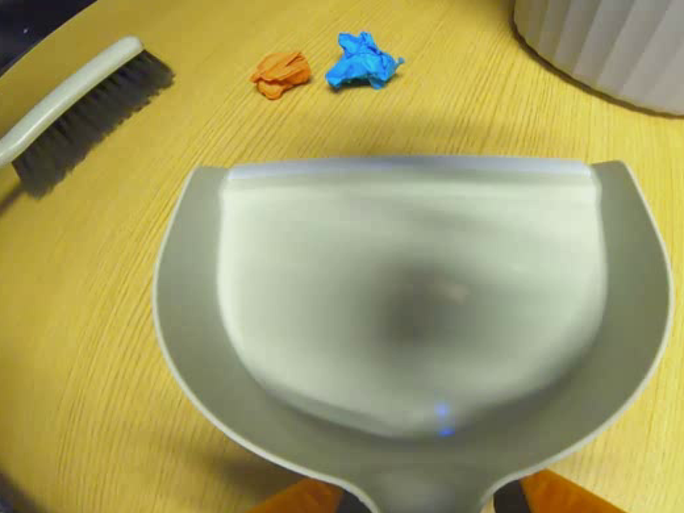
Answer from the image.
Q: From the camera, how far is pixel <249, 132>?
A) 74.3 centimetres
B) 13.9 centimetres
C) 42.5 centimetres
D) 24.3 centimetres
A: D
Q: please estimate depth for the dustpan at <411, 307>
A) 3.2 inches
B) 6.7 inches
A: B
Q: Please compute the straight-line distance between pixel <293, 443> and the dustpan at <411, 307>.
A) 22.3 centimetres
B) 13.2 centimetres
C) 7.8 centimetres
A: C
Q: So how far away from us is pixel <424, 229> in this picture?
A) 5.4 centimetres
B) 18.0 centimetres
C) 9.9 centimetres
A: B
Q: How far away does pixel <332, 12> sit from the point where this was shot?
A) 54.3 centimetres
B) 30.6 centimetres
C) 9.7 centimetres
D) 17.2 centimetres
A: B
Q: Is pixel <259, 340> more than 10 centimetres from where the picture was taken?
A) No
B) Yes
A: B
